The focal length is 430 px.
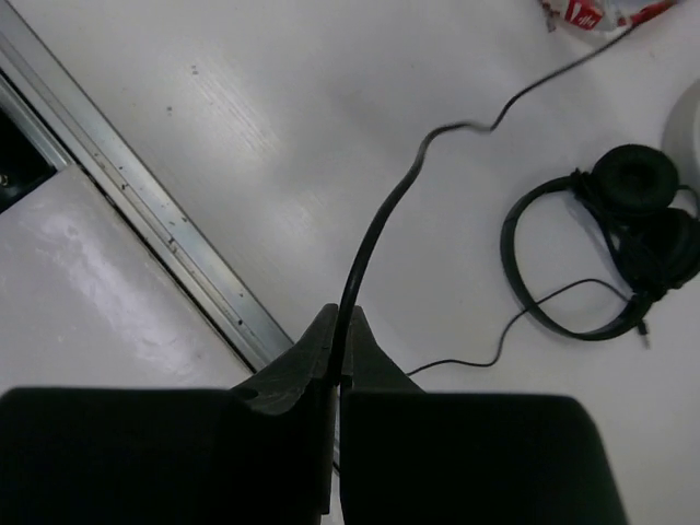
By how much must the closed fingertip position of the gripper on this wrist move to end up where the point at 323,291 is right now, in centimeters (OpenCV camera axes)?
(-2.6, 0.9, 22.4)

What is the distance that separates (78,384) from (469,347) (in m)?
0.33

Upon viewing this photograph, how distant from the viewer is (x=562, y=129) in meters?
0.41

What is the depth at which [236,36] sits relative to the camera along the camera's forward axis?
372 millimetres

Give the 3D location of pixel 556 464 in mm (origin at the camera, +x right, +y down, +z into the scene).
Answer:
(14, 14, 30)

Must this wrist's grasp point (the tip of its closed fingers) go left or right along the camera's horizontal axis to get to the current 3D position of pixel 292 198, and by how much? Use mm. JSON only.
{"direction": "left", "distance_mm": 52}

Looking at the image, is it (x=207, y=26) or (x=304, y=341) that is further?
(x=207, y=26)

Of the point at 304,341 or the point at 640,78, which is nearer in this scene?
the point at 304,341

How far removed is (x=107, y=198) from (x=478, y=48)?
1.170ft

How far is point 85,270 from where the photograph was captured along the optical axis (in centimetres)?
34.4

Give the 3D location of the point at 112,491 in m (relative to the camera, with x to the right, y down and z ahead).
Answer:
(-0.017, 0.016, 0.029)

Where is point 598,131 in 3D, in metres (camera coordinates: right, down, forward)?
(0.231, -0.123, 0.411)

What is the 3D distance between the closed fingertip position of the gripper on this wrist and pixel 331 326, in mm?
32

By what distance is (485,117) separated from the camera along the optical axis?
39.7 centimetres

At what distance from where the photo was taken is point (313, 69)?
0.38 meters

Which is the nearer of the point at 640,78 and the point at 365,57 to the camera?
the point at 365,57

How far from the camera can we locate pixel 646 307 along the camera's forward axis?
0.37m

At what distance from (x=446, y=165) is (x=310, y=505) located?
35.3 centimetres

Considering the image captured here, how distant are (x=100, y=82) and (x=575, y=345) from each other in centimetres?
48.1

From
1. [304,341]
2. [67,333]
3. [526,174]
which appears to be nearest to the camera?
[304,341]

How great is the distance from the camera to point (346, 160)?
0.38 meters

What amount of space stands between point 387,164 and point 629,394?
1.033 ft

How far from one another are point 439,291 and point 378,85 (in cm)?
19.3

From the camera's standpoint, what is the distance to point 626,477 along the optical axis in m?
0.40

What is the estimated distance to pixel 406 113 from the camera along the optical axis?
38.8 centimetres

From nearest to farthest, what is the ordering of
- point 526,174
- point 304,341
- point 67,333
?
point 304,341 < point 67,333 < point 526,174

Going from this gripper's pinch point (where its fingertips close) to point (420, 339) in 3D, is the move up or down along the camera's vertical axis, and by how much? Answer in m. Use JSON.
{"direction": "down", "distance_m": 0.052}
